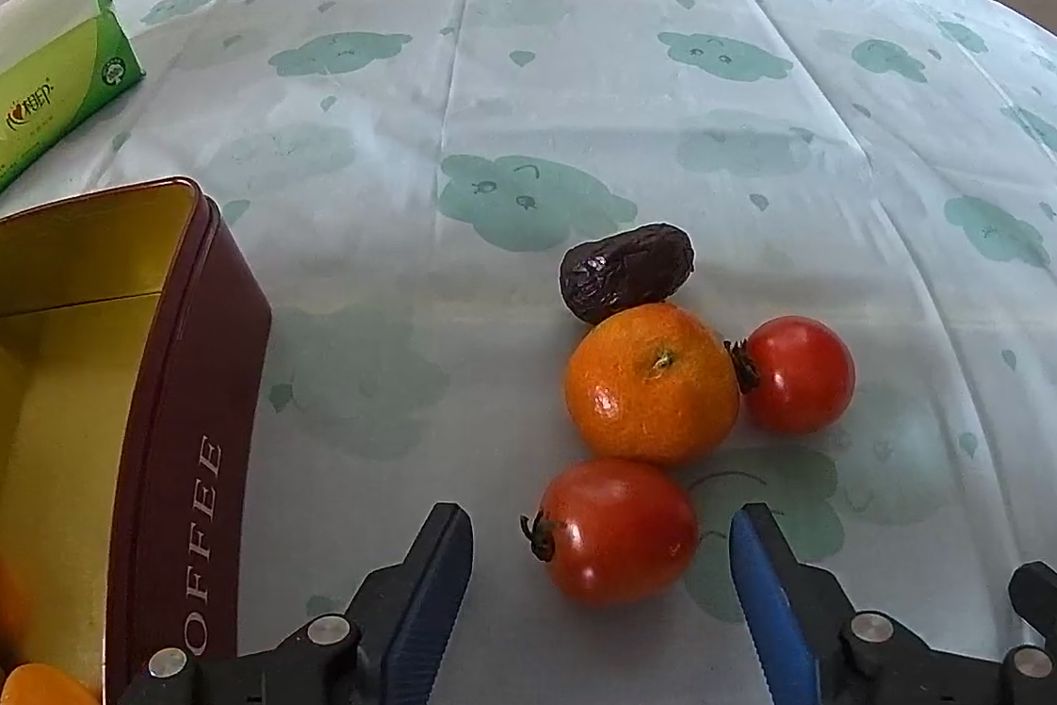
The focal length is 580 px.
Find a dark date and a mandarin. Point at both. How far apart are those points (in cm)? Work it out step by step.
Dark date: pixel (627, 271), depth ≈ 14.2 cm
Mandarin: pixel (652, 384), depth ≈ 12.3 cm
Offset in the image plane ≈ 2.7 cm
Depth offset = 14.2 − 12.3 = 1.9 cm
Straight-line distance = √(offset in the image plane² + depth offset²) = √(2.7² + 1.9²) = 3.3 cm
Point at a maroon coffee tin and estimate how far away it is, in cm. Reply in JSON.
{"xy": [185, 406], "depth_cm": 10.0}
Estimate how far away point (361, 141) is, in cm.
19.5
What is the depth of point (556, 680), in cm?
11.7
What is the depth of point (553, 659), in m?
0.119
